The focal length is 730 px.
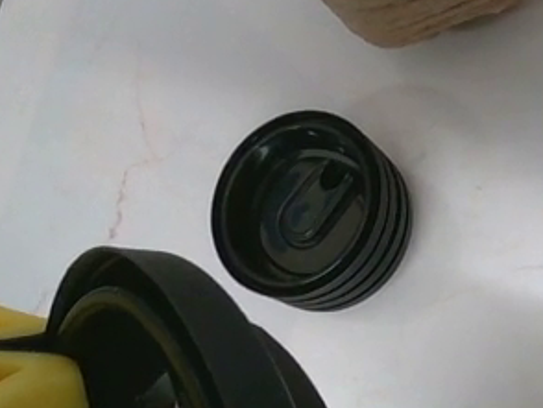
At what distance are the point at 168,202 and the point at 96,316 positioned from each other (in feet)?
1.129

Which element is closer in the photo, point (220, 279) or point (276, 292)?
point (276, 292)

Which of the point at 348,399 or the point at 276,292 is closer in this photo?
the point at 276,292

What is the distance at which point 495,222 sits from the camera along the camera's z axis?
1.121 ft

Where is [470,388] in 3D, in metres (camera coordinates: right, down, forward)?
(0.093, 0.086, 0.328)

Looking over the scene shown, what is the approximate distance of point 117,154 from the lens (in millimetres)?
489

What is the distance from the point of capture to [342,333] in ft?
1.212

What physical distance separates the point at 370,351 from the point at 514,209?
0.099 m

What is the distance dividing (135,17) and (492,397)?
34.3cm

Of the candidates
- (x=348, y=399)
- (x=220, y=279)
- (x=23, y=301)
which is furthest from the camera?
(x=23, y=301)

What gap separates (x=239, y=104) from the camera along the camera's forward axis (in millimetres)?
442

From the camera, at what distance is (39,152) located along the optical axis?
0.533m

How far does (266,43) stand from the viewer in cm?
44.1

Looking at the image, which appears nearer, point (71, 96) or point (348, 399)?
point (348, 399)

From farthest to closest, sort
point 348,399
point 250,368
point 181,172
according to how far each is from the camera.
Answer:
point 181,172 > point 348,399 > point 250,368

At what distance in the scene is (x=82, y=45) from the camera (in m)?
0.533

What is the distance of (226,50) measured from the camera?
458 millimetres

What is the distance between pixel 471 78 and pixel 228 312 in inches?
12.18

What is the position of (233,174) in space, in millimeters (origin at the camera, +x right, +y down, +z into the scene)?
(-18, -14, 361)

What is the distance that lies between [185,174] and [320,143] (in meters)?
0.129

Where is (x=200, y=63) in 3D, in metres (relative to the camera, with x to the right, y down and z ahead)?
(-0.044, -0.087, 0.468)

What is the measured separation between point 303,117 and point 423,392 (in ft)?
0.470

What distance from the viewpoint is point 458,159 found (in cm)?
35.9
